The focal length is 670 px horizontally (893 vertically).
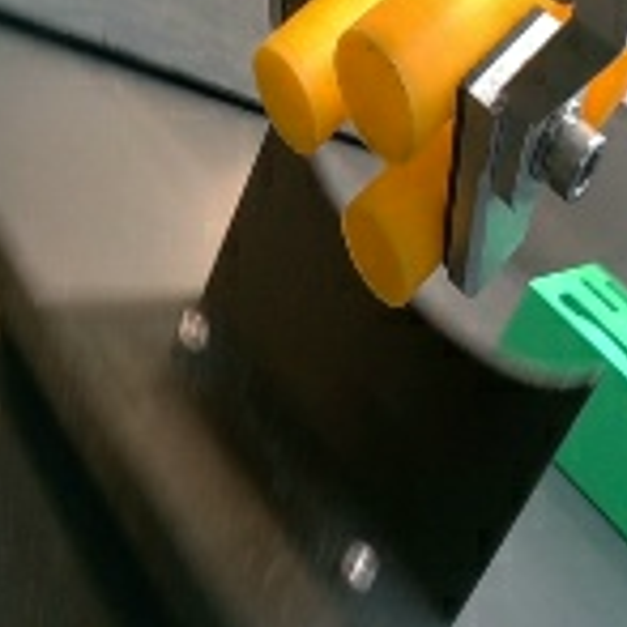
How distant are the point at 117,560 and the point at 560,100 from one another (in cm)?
11.8

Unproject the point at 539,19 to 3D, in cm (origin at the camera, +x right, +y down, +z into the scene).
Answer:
(3.5, -3.4, 9.9)

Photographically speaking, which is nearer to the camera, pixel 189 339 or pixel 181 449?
pixel 181 449

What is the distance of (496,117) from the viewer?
94 millimetres

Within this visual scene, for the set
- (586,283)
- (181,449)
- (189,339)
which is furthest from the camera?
(586,283)

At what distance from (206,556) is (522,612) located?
0.404 feet

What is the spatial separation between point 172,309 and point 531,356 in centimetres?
19.6

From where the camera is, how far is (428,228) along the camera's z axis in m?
0.119

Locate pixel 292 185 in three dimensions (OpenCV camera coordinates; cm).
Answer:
(-0.7, -3.1, 21.6)

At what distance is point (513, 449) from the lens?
0.175 m

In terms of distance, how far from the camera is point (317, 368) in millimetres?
211

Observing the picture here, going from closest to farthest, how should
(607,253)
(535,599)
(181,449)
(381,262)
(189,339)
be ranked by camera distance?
(381,262), (181,449), (189,339), (535,599), (607,253)

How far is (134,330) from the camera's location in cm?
20.2

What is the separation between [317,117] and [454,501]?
0.333 feet

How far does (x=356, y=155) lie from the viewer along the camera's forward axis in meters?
0.549

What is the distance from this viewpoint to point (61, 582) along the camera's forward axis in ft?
0.465

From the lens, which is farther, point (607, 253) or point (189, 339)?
point (607, 253)

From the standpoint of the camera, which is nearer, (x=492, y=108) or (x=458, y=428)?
(x=492, y=108)

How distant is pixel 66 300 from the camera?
19.4 cm

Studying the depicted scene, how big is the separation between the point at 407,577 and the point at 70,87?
0.235 meters

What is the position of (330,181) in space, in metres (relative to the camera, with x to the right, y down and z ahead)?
(0.006, -0.032, 0.211)

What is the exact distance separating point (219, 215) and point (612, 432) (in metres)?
0.205

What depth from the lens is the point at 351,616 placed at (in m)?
0.169
